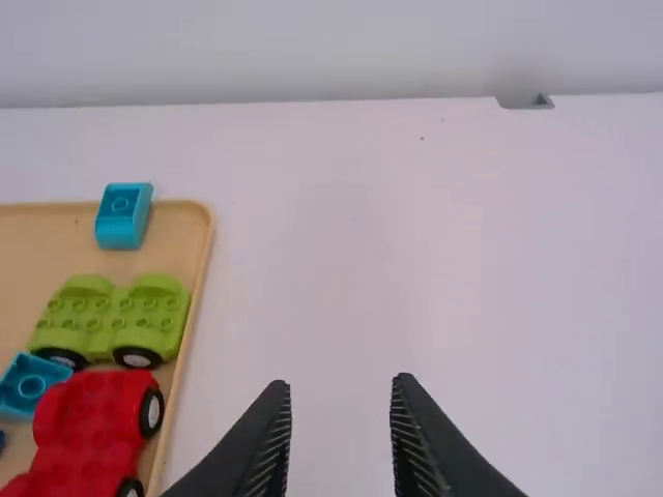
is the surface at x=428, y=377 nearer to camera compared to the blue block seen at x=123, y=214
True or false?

true

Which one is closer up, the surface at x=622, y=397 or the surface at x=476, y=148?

the surface at x=622, y=397

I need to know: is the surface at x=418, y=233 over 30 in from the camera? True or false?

false

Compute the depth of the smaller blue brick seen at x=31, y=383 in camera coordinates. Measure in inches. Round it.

about 9 in

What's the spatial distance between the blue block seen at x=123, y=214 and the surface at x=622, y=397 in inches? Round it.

about 15 in

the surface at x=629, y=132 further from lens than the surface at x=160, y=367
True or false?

true

